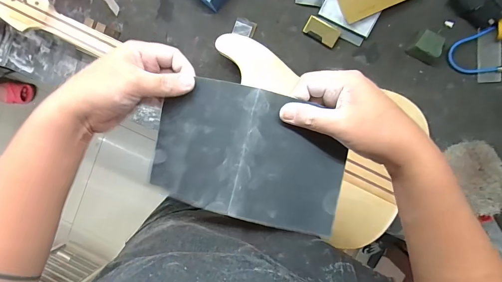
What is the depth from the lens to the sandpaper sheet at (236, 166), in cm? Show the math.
Edges: (157, 131), (343, 173)
True span across the line of sight ≈ 21.2 cm
Apparent span = √((343 − 157)² + (173 − 131)²) = 191 px
Focal length ≈ 300 px
Distance = focal length × true span / apparent span = 300 × 21.2 / 191 = 33.3 cm
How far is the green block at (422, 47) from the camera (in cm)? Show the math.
Edges: (414, 40), (441, 54)
True span across the line of sight ≈ 5.7 cm
Apparent span = √((441 − 414)² + (54 − 40)²) = 30 px
Distance = focal length × true span / apparent span = 300 × 5.7 / 30 = 57.0 cm
